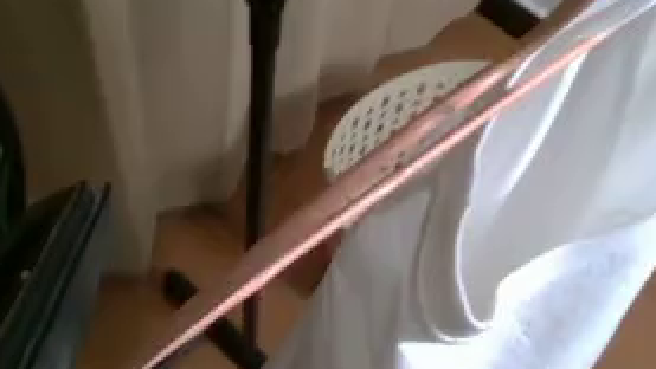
What's the camera's distance to pixel (157, 270) in meters? -> ~1.35 m
Please determine whether pixel (65, 27) is closer to the camera than pixel (185, 159). -> yes
Which of these is closer to the viewer: pixel (202, 180) or pixel (453, 24)? -> pixel (202, 180)
